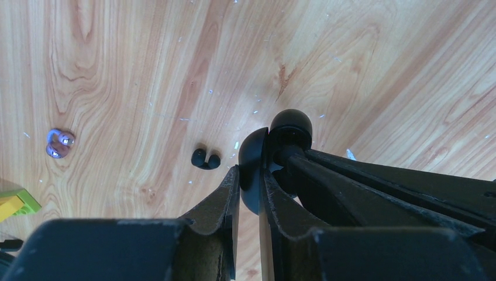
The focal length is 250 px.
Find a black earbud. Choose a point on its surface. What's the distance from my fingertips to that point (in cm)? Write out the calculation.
Where the fingertips would meet: at (250, 172), depth ≈ 14.9 cm
Black earbud: at (199, 156), depth ≈ 22.9 cm
Forward = object depth - fingertip depth = 22.9 - 14.9 = 8.0 cm
Right of the fingertips ≈ -4.7 cm
Down from the fingertips ≈ -0.5 cm
Distance = √(forward² + right² + down²) = √(8.0² + (-4.7)² + (-0.5)²) = 9.3 cm
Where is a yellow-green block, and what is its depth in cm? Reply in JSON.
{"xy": [31, 207], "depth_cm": 30.6}
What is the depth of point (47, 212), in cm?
32.1
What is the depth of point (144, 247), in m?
0.032
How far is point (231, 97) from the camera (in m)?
0.208
